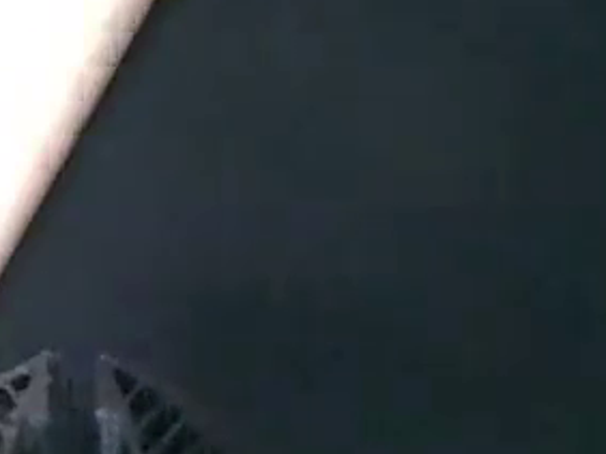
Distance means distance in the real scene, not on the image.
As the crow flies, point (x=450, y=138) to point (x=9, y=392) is 0.086 meters.
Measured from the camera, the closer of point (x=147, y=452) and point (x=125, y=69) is point (x=147, y=452).
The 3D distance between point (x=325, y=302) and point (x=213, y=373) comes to 0.022 meters.
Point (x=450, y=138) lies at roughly 0.168 meters from the camera.
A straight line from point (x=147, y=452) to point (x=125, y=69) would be 0.064 meters long.
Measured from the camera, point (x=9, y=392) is 0.116 meters away.
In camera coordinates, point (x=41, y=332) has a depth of 0.152 meters.
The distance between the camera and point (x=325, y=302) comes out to 0.167 meters.
